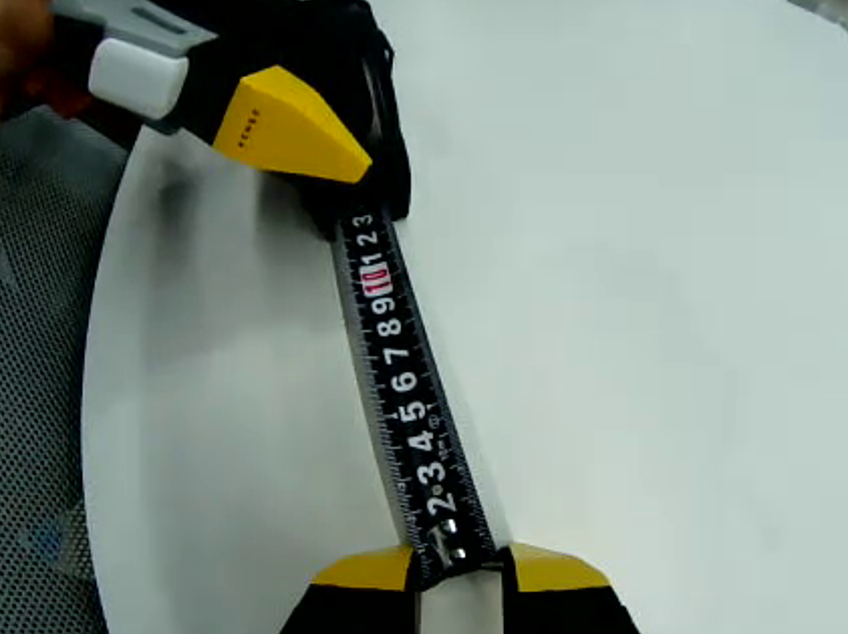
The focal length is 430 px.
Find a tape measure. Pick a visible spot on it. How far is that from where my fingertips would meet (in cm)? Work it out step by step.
Where the fingertips would meet: pixel (463, 544), depth ≈ 12.5 cm
Tape measure: pixel (440, 514), depth ≈ 11.9 cm
Ahead = object depth - fingertip depth = 11.9 - 12.5 = -0.6 cm
Right of the fingertips ≈ -0.7 cm
Down from the fingertips ≈ -1.3 cm
Distance = sqrt(ahead^2 + right^2 + down^2) = sqrt((-0.6)^2 + (-0.7)^2 + (-1.3)^2) = 1.6 cm
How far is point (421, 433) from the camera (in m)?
0.127
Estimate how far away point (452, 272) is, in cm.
16.4
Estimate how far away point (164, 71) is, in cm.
8.5
